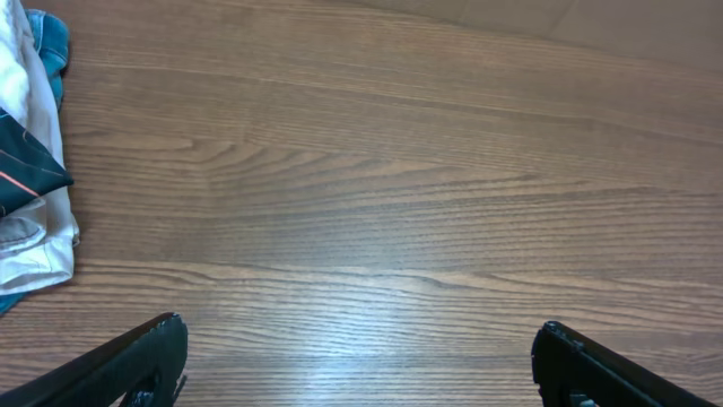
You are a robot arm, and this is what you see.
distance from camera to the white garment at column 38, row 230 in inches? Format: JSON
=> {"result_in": 10}
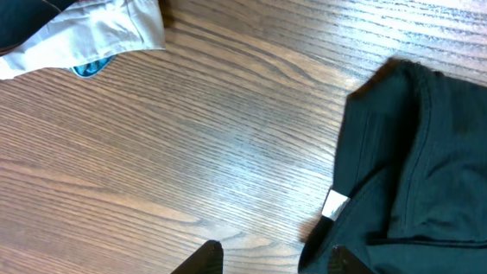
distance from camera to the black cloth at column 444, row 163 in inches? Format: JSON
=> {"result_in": 8}
